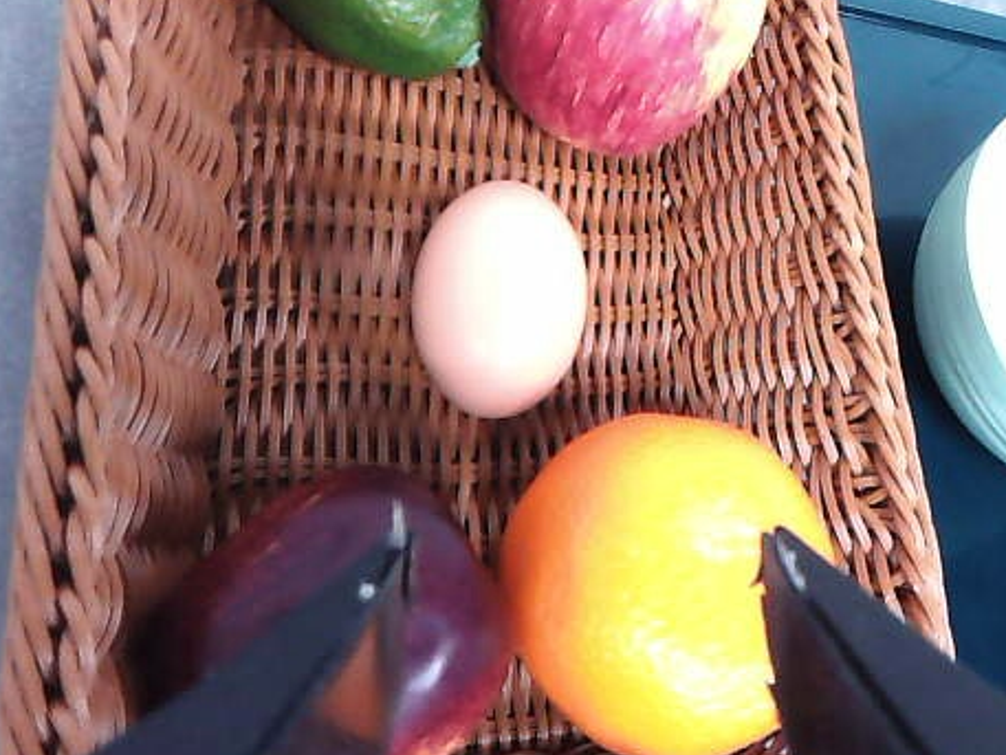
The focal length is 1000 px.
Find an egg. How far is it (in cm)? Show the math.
Location: (498, 271)
Edge pixels: (499, 181), (499, 417)
Size in pixels = 417 - 181 = 236 px
Real size ~ 5.9 cm
Distance from the camera = focal length * real size / size in pixels = 1000 * 5.9 / 236 = 25.0 cm
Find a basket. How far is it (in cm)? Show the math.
Location: (249, 188)
Edge pixels: (38, 298), (863, 161)
Size in pixels = sqrt((863 - 38)**2 + (298 - 161)**2) = 836 px
Real size ~ 20.6 cm
Distance from the camera = focal length * real size / size in pixels = 1000 * 20.6 / 836 = 24.6 cm
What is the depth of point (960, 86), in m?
0.402
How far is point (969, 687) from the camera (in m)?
0.088
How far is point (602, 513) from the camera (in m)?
0.214
